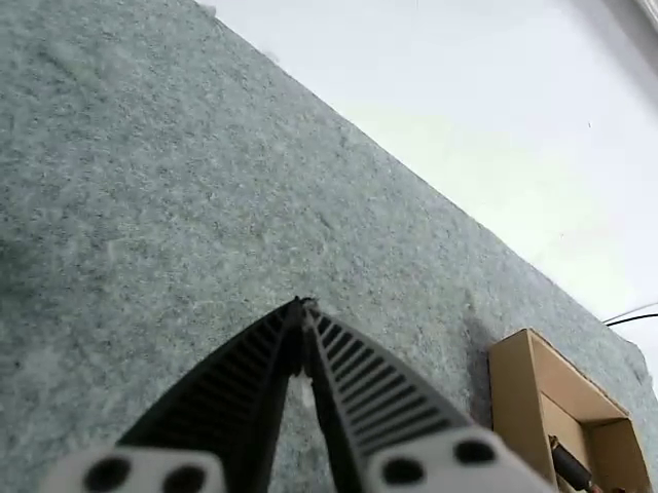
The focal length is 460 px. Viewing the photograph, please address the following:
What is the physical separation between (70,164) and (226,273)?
0.300 ft

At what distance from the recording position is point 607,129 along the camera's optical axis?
1.514 feet

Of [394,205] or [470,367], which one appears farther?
[394,205]

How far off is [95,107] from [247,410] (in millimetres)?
224

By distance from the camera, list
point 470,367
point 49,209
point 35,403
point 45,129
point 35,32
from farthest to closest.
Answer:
point 470,367 > point 35,32 > point 45,129 > point 49,209 > point 35,403

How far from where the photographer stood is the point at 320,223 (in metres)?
0.333

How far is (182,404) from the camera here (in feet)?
0.297

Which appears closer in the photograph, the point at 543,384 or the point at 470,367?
the point at 470,367

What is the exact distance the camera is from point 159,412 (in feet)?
0.288

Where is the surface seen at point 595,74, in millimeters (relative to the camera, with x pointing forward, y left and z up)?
(422, -244, 158)

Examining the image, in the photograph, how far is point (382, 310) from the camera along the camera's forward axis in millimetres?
324

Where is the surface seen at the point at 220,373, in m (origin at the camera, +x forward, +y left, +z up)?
(0.101, 0.023, -0.027)

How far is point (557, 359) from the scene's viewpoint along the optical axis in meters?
0.382

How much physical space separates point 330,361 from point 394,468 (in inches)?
1.39

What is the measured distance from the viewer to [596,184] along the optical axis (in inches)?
19.99

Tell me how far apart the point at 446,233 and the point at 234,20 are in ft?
0.911

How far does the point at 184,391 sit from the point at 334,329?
0.041 meters

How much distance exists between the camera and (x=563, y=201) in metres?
0.526

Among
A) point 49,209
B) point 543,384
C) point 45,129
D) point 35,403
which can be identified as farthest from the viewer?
point 543,384

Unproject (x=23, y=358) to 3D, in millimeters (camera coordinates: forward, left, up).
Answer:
(167, 109, -40)

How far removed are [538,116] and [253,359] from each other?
1.442 feet

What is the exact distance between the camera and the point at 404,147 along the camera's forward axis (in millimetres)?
481

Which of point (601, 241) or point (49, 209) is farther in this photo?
point (601, 241)
